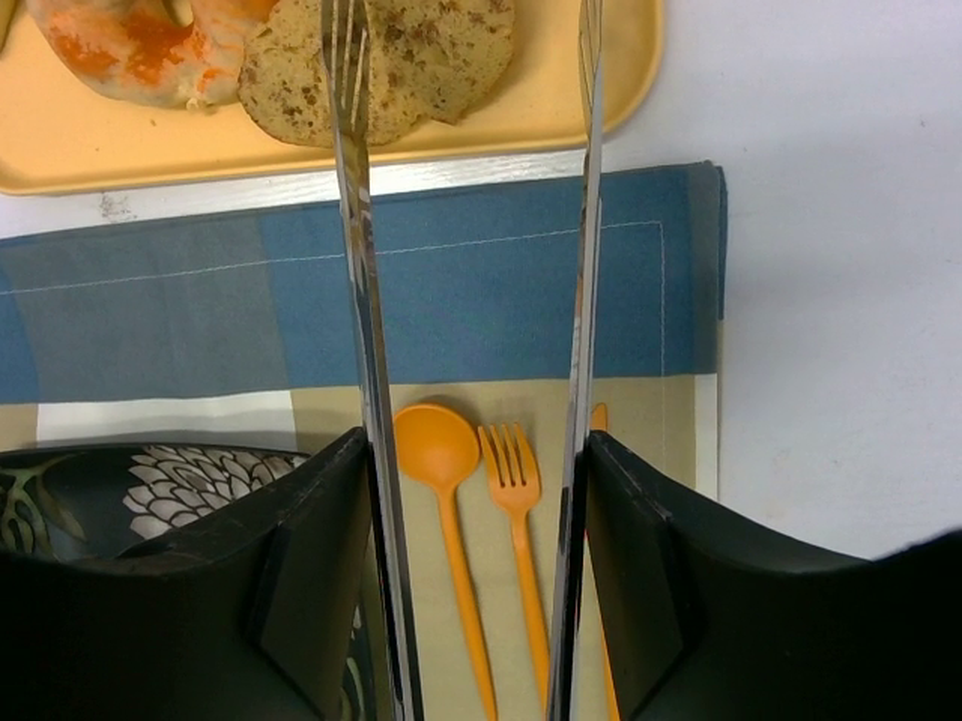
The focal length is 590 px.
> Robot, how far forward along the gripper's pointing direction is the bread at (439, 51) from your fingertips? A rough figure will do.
approximately 13 centimeters
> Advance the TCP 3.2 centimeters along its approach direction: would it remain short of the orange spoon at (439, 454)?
yes
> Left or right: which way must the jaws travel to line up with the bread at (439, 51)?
left
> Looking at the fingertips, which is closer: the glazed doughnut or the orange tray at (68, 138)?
the glazed doughnut
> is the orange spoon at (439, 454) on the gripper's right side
no
